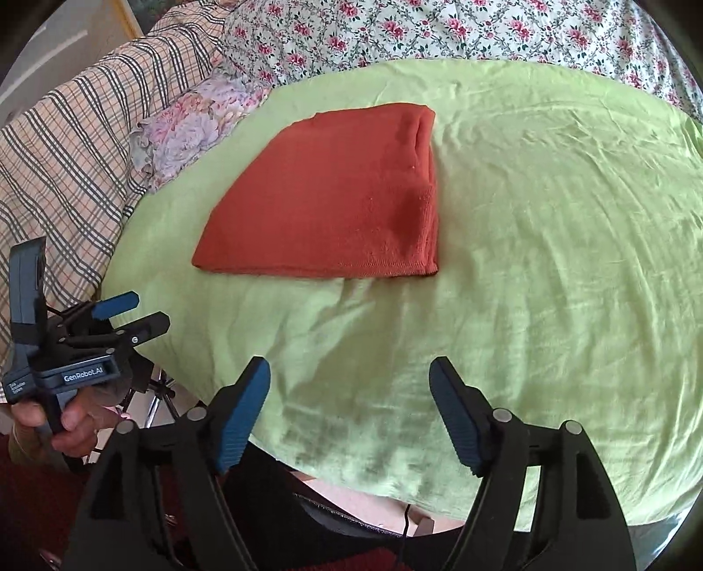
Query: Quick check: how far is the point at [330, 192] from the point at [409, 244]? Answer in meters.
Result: about 0.096 m
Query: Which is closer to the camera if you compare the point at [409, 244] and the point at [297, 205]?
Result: the point at [409, 244]
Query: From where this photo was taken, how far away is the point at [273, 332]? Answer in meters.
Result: about 0.198 m
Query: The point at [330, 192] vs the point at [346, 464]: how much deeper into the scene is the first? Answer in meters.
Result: about 0.085 m
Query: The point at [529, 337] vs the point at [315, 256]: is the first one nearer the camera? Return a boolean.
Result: true
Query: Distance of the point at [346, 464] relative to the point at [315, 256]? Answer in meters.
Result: about 0.142 m
